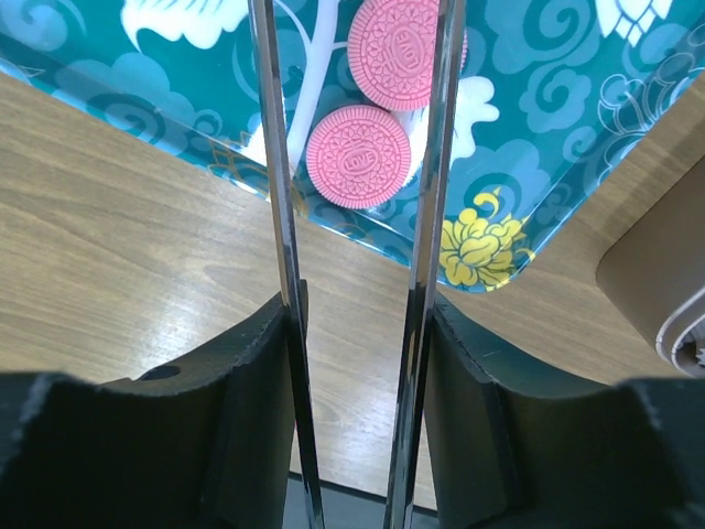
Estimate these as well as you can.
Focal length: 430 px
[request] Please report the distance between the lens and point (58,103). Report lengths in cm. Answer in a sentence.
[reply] Point (58,103) sits about 17.2 centimetres away.
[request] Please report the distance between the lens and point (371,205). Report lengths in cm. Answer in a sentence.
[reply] Point (371,205) sits about 19.1 centimetres away.
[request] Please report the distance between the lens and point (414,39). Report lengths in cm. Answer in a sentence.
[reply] Point (414,39) sits about 15.7 centimetres away.
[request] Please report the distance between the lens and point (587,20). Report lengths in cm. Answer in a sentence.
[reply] Point (587,20) sits about 16.2 centimetres away.
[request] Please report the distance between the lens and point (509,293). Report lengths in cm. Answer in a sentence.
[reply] Point (509,293) sits about 23.5 centimetres away.
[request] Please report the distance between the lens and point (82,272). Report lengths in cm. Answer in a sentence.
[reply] Point (82,272) sits about 21.5 centimetres away.
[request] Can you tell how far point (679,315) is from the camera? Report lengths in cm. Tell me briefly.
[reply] Looks like 17.9 centimetres.
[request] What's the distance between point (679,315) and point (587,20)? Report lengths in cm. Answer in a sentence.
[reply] I'd say 12.5 centimetres.
